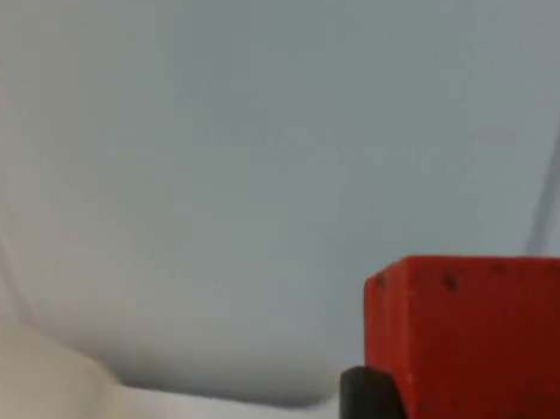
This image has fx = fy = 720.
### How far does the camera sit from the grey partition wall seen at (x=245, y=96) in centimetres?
42 cm

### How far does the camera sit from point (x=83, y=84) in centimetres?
43 cm

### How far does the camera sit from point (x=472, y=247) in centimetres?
48 cm

